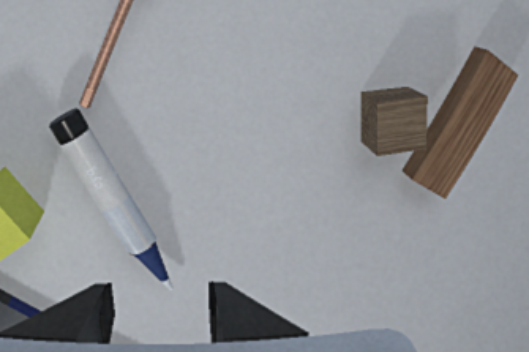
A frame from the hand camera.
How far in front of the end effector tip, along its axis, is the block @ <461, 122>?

approximately 11.1 cm

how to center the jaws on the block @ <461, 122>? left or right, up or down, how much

right 16.2 cm, up 2.6 cm

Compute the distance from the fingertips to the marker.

approximately 11.1 cm

